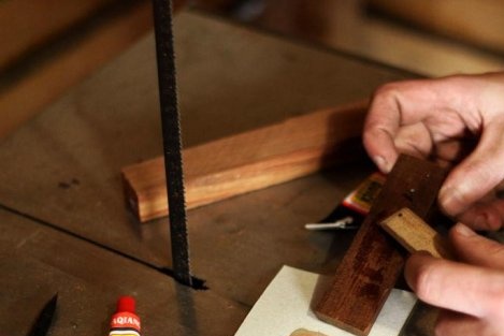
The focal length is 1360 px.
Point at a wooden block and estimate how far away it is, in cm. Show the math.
Pixel: (249, 159)
Opposite edges: (127, 198), (361, 127)
Size in pixels = √((361 − 127)² + (198 − 127)²) = 245 px
True size ≈ 17.2 cm
Depth = focal length × true size / size in pixels = 1360 × 17.2 / 245 = 95.5 cm
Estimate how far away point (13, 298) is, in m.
0.850
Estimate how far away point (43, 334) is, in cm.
82.8
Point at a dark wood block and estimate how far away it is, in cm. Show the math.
Pixel: (377, 249)
Opposite edges: (339, 326), (425, 161)
Size in pixels = √((425 − 339)² + (326 − 161)²) = 186 px
True size ≈ 11.8 cm
Depth = focal length × true size / size in pixels = 1360 × 11.8 / 186 = 86.3 cm
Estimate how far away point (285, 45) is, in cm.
112.8
